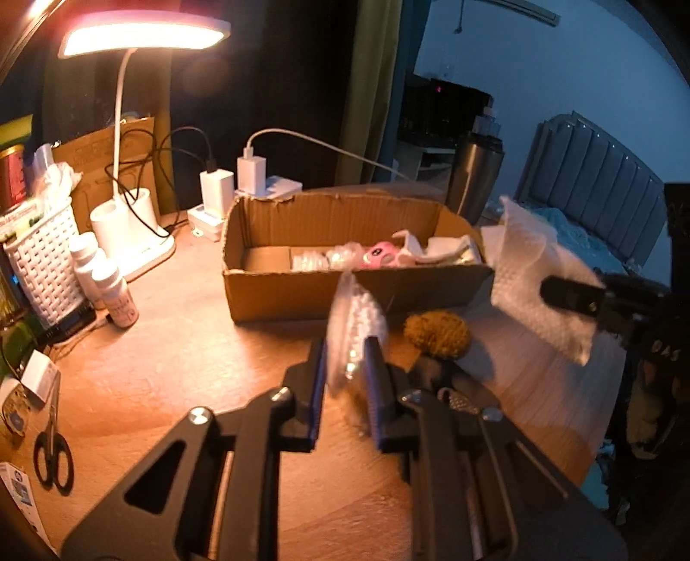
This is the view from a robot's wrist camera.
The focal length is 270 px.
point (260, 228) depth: 28.8cm
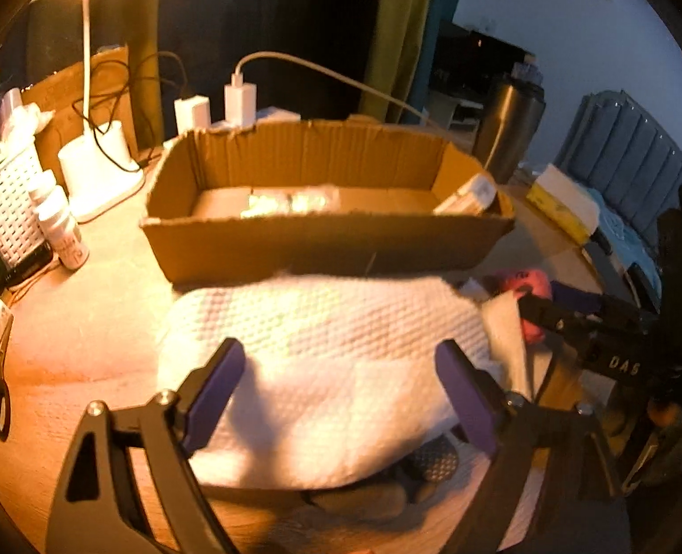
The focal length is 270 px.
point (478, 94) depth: 109.0cm
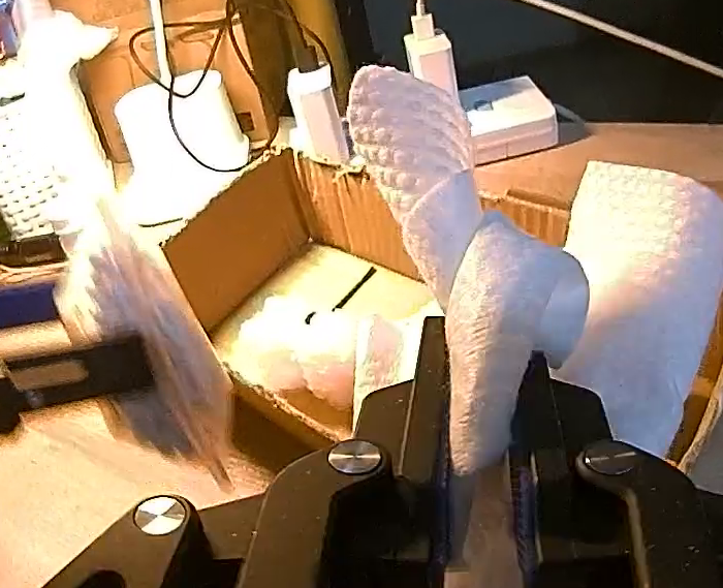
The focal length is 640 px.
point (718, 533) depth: 6.9cm
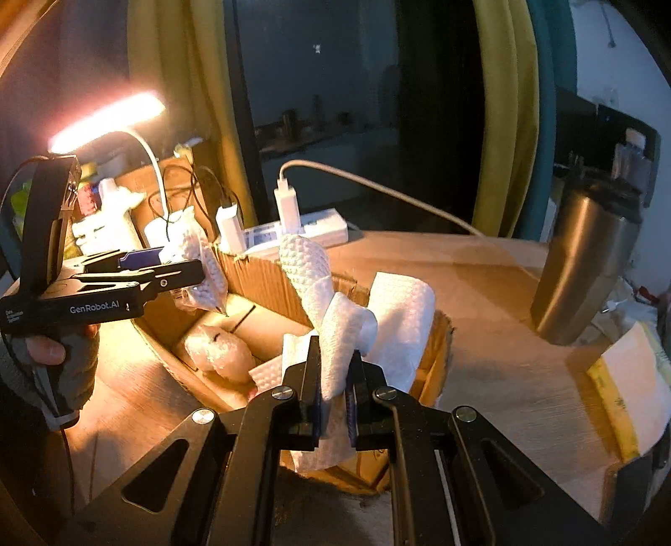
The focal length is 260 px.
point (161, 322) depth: 23.2cm
